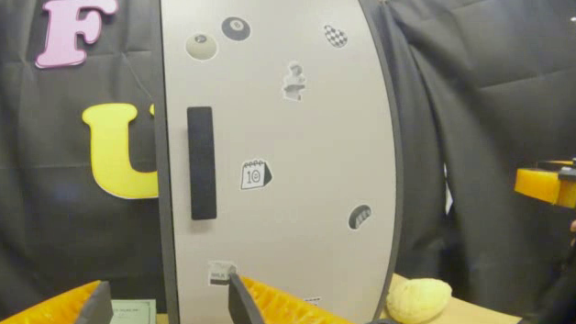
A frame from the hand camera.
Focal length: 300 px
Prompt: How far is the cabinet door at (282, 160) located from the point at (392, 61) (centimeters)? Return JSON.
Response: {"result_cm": 105.9}

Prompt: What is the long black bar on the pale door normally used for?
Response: Pulling the door open or closed.

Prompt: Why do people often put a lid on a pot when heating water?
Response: A lid keeps heat in, so the water boils faster.

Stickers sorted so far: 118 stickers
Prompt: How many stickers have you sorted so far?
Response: 118 stickers.

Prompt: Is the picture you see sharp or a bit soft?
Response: The picture is a bit soft, with fine details looking blurry.

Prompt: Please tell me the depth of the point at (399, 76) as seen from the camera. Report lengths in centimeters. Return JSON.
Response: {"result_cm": 121.3}

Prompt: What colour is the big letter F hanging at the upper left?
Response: The letter F is pink.

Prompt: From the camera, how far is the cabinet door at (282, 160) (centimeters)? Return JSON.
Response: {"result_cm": 43.9}

